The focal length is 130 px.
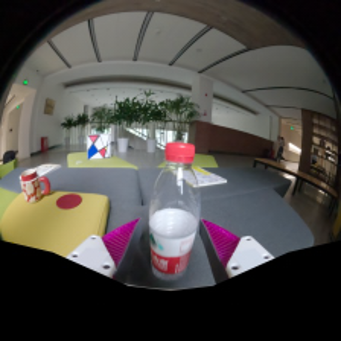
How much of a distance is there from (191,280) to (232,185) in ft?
2.013

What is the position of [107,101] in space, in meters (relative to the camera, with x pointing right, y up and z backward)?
(-4.244, 4.613, -7.307)

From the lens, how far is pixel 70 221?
219 mm

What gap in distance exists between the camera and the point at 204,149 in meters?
4.772

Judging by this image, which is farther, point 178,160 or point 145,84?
point 145,84

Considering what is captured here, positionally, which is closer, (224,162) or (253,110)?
(224,162)

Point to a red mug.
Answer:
(34, 185)

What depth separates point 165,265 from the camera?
6.34 inches

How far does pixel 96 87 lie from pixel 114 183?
678.3 cm

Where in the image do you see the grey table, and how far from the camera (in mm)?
[259,214], 389 mm

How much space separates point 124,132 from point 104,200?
526.8 centimetres

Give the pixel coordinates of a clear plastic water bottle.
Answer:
(174, 214)

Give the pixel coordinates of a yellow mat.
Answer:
[54, 218]

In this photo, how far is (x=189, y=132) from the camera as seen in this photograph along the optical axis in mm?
4823

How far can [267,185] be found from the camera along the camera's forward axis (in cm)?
72.5

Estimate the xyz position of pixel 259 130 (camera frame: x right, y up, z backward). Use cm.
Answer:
(616.5, 277.2, -741.4)

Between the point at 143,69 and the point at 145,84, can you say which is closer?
the point at 143,69

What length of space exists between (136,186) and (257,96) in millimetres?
6762

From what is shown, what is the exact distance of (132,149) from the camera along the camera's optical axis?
4.383 metres

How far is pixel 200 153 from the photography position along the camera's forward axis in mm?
4758

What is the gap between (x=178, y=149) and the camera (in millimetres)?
130
